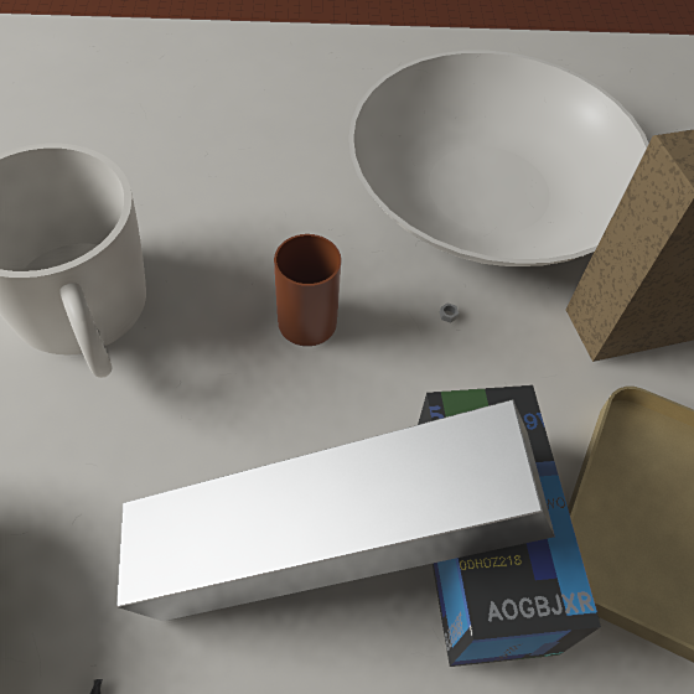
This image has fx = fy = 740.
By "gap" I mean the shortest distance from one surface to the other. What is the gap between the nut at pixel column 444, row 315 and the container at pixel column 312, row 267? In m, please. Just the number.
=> 0.060
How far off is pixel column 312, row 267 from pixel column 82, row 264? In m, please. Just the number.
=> 0.122
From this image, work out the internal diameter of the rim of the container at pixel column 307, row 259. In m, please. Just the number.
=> 0.032
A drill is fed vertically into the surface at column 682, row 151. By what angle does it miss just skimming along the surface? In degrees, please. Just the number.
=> 90
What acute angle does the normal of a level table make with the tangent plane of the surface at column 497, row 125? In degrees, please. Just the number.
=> 62
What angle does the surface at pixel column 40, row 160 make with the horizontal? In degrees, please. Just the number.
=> 88
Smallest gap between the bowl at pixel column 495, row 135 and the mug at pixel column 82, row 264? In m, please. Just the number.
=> 0.129
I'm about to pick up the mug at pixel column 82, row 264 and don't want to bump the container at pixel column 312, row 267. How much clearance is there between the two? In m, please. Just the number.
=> 0.072
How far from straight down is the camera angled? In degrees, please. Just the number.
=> 33
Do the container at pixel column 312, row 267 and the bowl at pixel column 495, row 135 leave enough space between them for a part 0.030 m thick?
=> Yes
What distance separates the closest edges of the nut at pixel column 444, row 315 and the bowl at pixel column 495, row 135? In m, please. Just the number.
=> 0.027
